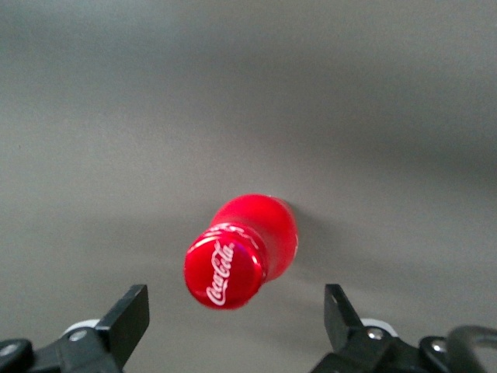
> Tell me the horizontal and vertical moves to align the end effector with the coke bottle at (241, 251). Give it in centimetres. Count right and down as positive.
(0.7, -4.1)
